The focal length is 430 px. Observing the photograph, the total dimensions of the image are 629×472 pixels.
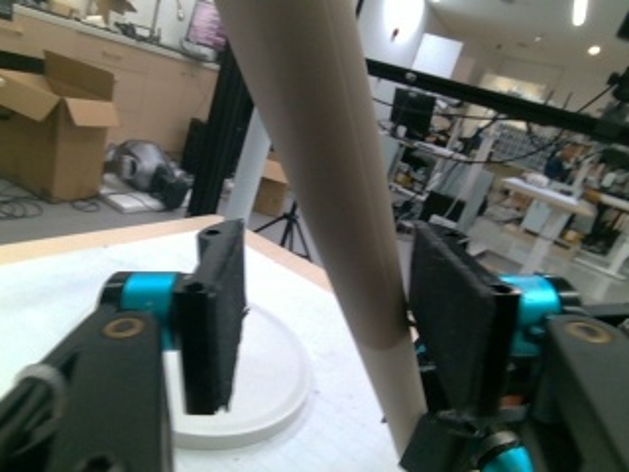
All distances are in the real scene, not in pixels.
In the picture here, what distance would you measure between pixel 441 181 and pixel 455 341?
3.796 meters

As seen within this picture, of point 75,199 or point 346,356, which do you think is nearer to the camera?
point 346,356

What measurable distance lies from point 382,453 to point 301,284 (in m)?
0.272

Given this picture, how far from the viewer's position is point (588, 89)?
411.0 cm

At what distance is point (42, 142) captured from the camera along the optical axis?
190.6 cm

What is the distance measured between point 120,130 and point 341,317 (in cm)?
269.5

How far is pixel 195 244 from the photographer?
0.589 meters

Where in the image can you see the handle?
(333, 148)

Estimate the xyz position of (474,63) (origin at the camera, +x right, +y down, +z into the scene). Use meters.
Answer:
(1.621, -1.752, 4.432)

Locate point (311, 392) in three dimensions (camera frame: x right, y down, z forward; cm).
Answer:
(-0.3, 14.0, 38.3)

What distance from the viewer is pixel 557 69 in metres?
4.169

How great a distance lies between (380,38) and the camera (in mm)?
4248

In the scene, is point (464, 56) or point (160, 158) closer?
point (160, 158)

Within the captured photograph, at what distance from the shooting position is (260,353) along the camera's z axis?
391 mm

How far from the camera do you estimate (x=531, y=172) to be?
146.09 inches

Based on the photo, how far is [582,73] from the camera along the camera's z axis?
409.9 cm

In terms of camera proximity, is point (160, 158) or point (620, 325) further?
point (160, 158)
